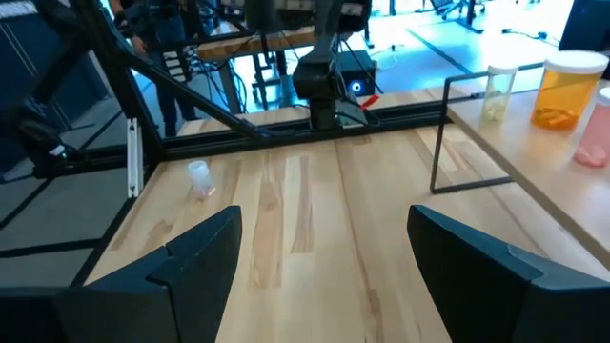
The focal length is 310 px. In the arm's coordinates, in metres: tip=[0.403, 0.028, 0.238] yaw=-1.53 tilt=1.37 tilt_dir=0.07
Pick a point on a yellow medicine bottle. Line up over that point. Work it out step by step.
Yellow medicine bottle: at (575, 68)
Spot straight below the gripper: below the picture
Gap right in the picture ≈ 0.226 m
Gap up in the picture ≈ 0.190 m
Picture right, in the arm's axes = (cos(yaw), sin(yaw)) = (cos(-1.53), sin(-1.53)) = (0.041, -0.999)
Picture up, in the arm's axes = (-sin(yaw), cos(yaw)) = (0.999, 0.041)
Move = gap right * picture right + gap up * picture up = 0.226 * (0.041, -0.999) + 0.190 * (0.999, 0.041) = (0.199, -0.218) m
Target = tip + move = (0.403, 0.028) + (0.199, -0.218) = (0.602, -0.190) m
Length of the move = sqrt(0.199^2 + (-0.218)^2) = 0.295 m
Lined up before moving (within 0.02 m)? 0.295 >= 0.02, so no
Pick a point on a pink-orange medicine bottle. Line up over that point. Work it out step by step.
Pink-orange medicine bottle: at (592, 156)
Spot straight below the gripper: below the picture
Gap right in the picture ≈ 0.221 m
Gap up in the picture ≈ 0.137 m
Picture right, in the arm's axes = (cos(yaw), sin(yaw)) = (cos(-1.53), sin(-1.53)) = (0.041, -0.999)
Picture up, in the arm's axes = (-sin(yaw), cos(yaw)) = (0.999, 0.041)
Move = gap right * picture right + gap up * picture up = 0.221 * (0.041, -0.999) + 0.137 * (0.999, 0.041) = (0.146, -0.215) m
Target = tip + move = (0.403, 0.028) + (0.146, -0.215) = (0.549, -0.187) m
Length of the move = sqrt(0.146^2 + (-0.215)^2) = 0.260 m
Lined up before moving (within 0.02 m)? 0.260 >= 0.02, so no
